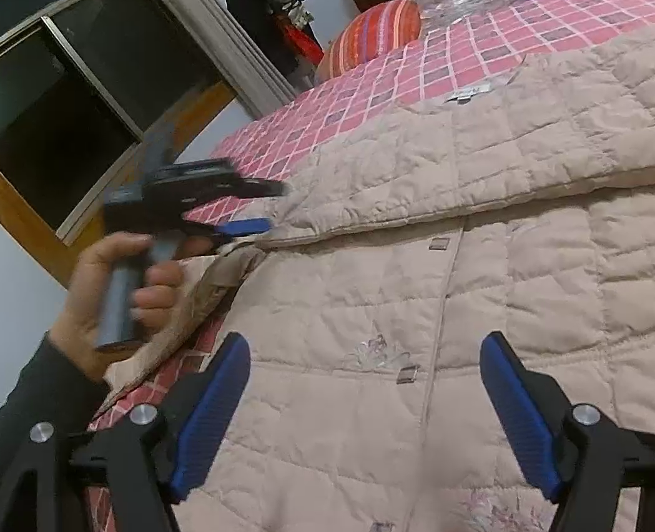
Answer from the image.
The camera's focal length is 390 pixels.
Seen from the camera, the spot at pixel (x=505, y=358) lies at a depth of 9.2 cm.
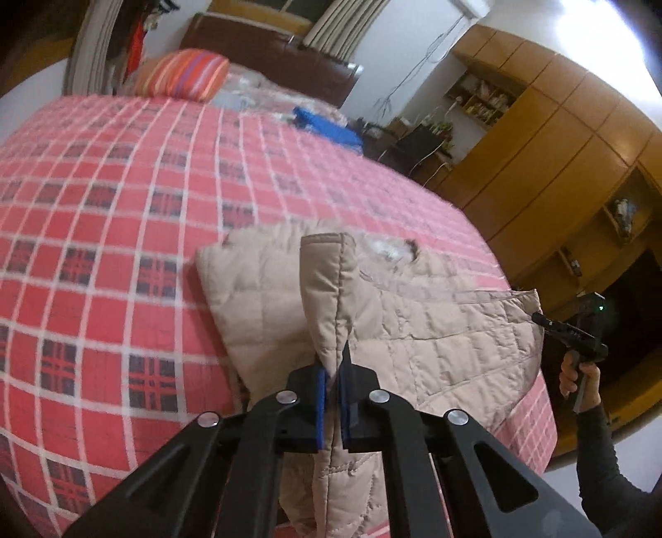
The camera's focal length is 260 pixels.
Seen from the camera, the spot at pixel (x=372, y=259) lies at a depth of 38.2 cm.
